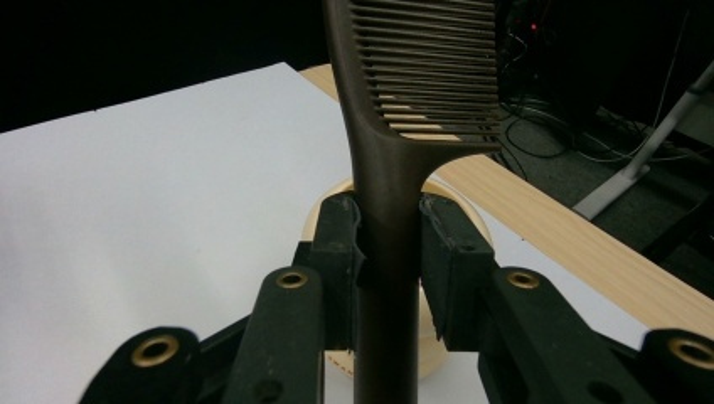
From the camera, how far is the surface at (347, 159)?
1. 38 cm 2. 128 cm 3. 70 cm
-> 1. 38 cm
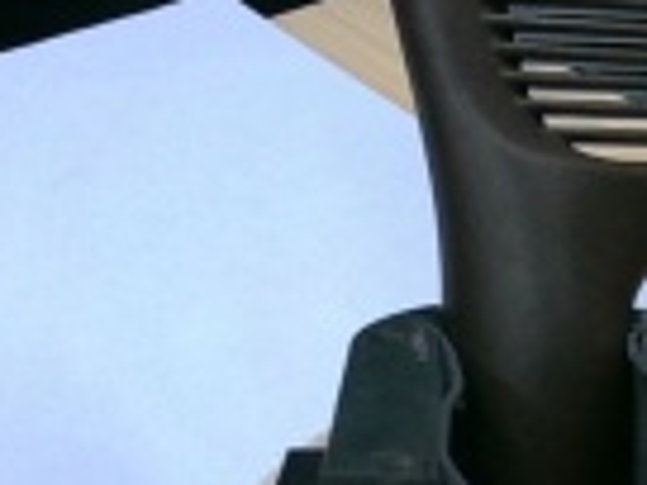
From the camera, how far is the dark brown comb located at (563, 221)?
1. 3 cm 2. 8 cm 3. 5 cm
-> 2. 8 cm
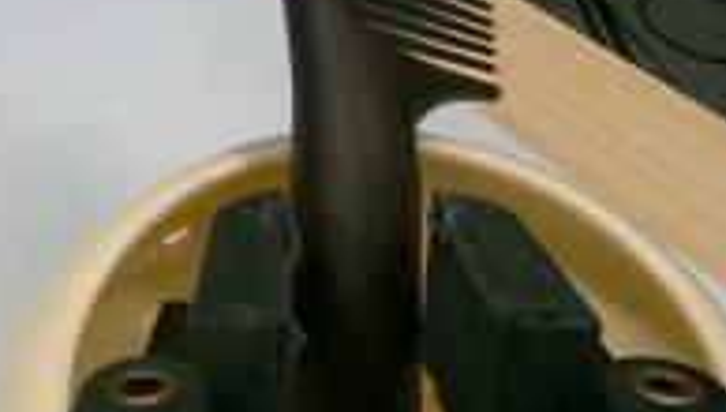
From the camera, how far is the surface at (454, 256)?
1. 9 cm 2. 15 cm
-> 1. 9 cm
